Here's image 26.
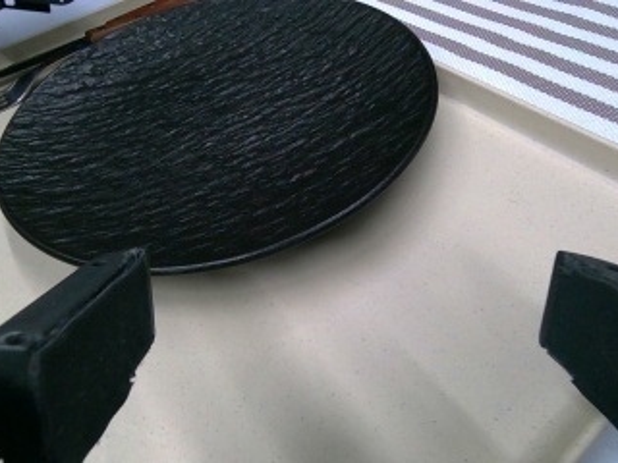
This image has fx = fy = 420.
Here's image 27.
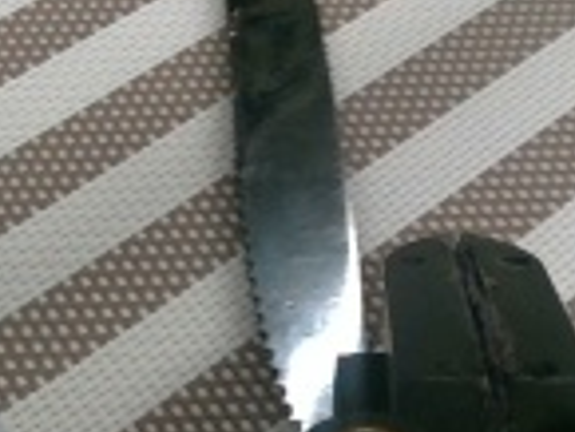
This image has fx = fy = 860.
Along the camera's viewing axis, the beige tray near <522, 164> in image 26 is 7.1 in out.
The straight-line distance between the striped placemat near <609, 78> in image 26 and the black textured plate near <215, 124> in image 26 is 7.9 in.
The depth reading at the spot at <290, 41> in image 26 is 9.3 in.
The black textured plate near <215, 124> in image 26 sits 8.1 in from the camera.
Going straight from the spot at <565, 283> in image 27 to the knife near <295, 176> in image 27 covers 1.6 in.
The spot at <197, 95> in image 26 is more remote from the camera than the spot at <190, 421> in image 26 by 3.5 in.
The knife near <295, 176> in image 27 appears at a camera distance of 4.9 in.
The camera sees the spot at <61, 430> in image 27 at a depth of 4.4 in.
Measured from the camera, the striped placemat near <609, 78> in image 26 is 8.4 in away.
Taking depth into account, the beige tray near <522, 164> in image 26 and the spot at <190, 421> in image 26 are 6.5 in apart.
